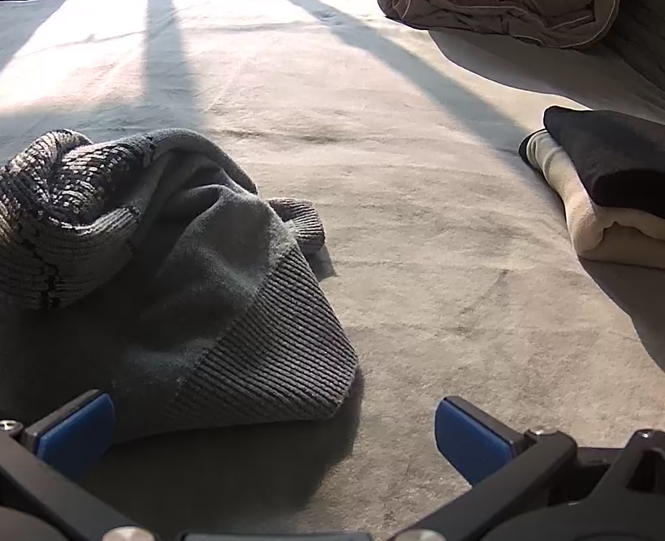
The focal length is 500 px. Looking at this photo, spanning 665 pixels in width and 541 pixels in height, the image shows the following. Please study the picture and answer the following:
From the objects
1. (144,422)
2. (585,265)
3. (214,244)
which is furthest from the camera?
(585,265)

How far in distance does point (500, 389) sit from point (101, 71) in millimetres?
633

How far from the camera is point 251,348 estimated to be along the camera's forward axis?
0.700ft

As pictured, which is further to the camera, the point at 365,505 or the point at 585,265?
the point at 585,265

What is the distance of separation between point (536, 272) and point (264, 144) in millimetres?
254

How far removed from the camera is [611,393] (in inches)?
9.43

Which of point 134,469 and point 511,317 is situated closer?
point 134,469

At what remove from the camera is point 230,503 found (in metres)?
0.184

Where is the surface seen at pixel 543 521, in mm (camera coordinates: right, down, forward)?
(30, 34, 58)

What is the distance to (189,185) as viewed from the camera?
0.816ft

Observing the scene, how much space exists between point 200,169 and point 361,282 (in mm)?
114

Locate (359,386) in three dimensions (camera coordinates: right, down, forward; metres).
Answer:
(0.014, 0.056, 0.236)

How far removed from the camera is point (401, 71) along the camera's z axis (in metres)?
0.604

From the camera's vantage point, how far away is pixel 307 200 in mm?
359

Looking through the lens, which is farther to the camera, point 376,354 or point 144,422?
point 376,354

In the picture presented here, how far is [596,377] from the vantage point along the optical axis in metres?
0.249

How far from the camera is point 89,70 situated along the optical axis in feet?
1.980

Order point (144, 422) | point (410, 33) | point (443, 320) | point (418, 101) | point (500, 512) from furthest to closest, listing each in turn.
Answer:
1. point (410, 33)
2. point (418, 101)
3. point (443, 320)
4. point (144, 422)
5. point (500, 512)

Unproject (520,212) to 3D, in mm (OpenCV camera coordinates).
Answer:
(148, -45, 369)

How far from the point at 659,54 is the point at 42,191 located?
0.999m

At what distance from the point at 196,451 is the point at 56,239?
107 mm

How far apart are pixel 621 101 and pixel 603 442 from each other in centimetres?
58.4

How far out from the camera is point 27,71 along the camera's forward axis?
24.31 inches
